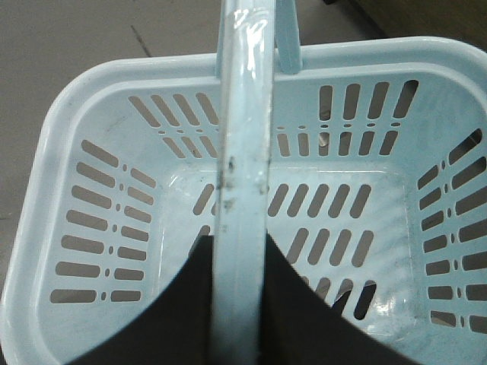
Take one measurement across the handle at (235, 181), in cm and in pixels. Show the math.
Physical size: about 1.3 cm
Edge pixels: (217, 181), (267, 183)
Size in pixels = sqrt((267 - 217)^2 + (183 - 181)^2) = 50 px
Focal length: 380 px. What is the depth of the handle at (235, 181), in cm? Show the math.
Depth = focal length * physical size / size in pixels = 380 * 1.3 / 50 = 9.9 cm
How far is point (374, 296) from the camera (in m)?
0.298
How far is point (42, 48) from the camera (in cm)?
154.0
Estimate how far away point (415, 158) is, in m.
0.292
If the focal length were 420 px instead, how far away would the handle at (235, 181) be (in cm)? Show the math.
Depth = focal length * physical size / size in pixels = 420 * 1.3 / 50 = 10.9 cm
